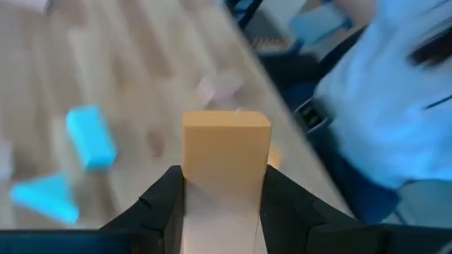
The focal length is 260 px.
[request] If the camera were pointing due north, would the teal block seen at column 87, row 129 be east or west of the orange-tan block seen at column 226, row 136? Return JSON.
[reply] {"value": "west"}
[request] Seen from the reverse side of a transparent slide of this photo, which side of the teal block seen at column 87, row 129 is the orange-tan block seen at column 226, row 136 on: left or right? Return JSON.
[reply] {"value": "left"}
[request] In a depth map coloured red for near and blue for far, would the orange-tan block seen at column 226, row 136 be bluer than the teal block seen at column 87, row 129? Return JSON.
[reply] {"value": "no"}
